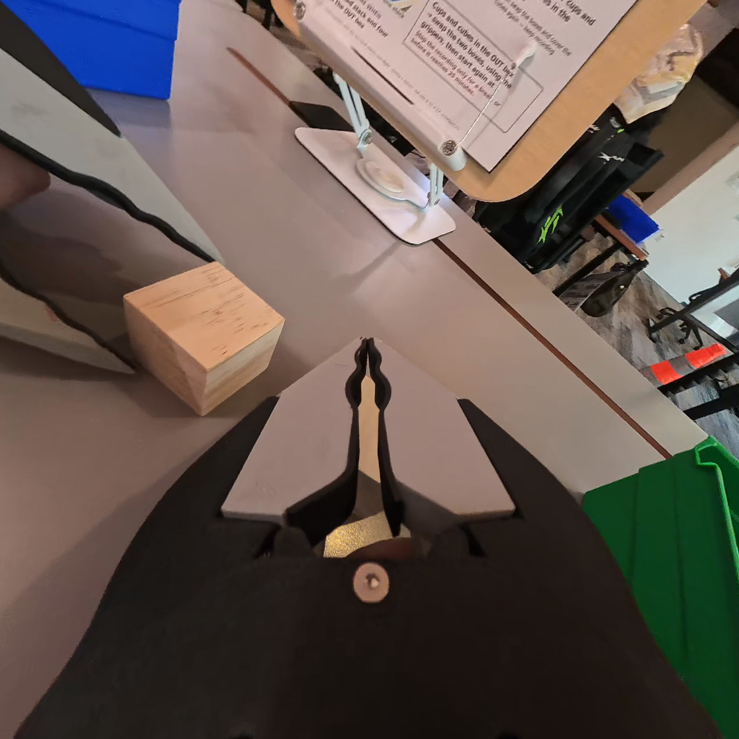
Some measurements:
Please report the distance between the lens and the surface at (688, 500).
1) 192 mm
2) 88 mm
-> 1) 192 mm
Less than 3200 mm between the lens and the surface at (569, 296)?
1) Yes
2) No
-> 1) Yes
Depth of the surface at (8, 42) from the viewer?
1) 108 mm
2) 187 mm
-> 1) 108 mm
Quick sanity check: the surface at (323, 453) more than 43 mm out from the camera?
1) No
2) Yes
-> 2) Yes
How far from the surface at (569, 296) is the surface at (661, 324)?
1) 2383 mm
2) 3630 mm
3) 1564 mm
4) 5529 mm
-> 1) 2383 mm
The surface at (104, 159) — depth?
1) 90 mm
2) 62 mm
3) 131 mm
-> 3) 131 mm
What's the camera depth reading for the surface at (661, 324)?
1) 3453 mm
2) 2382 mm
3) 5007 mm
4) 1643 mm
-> 1) 3453 mm
